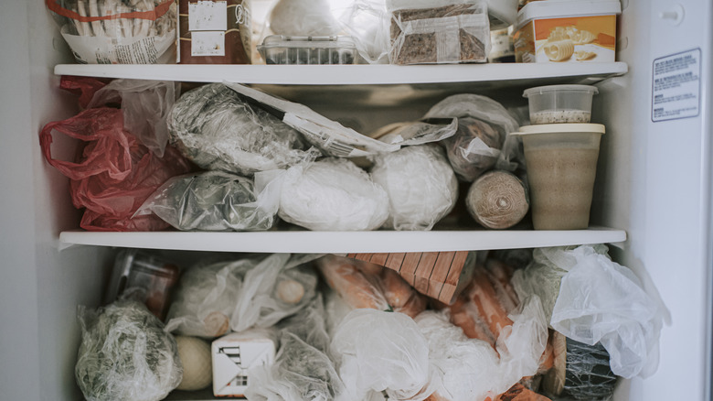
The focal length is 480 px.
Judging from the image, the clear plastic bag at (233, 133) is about 18 cm long.
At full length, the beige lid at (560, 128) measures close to 10 cm.
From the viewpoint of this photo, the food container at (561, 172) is 55 cm away.
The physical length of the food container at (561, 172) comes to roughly 12 cm.
